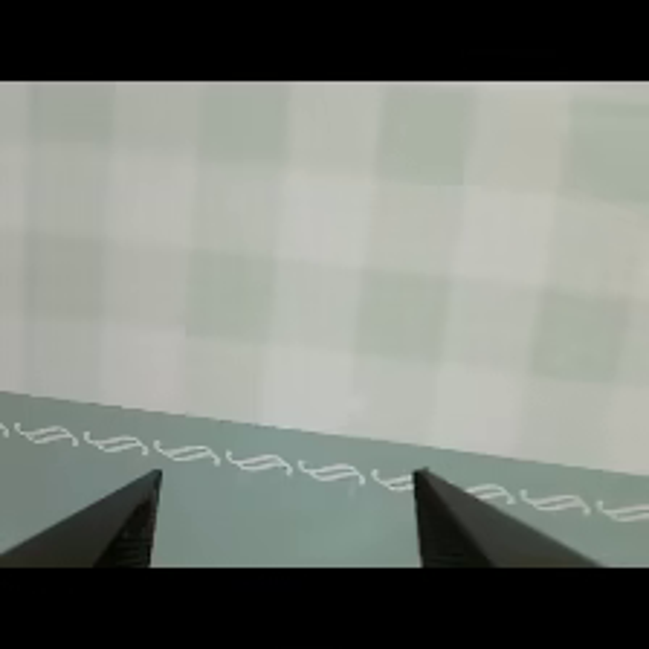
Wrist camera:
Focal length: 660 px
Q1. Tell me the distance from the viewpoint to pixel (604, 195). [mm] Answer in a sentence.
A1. The estimated depth of pixel (604, 195) from the camera is 290 millimeters.

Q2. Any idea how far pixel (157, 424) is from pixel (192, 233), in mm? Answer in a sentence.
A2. Taking depth into account, pixel (157, 424) and pixel (192, 233) are 96 millimeters apart.

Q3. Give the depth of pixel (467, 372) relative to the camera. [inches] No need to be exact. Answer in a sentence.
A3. Along the camera's viewing axis, pixel (467, 372) is 12 inches out.

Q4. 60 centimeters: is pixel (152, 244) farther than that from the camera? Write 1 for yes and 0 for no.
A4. 0

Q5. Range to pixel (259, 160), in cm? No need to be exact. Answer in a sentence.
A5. Looking through the camera, pixel (259, 160) is about 30 centimeters away.

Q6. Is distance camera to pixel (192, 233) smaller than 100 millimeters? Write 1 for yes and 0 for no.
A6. 0

